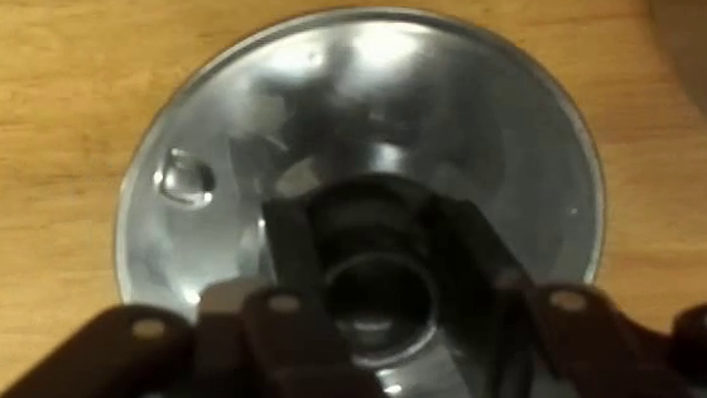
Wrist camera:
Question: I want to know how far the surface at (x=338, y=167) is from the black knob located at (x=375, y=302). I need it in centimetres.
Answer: 2.7 cm

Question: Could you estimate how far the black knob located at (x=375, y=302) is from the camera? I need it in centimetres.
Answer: 17.0 cm

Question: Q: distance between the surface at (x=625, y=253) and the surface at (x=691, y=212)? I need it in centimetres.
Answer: 1.9 cm

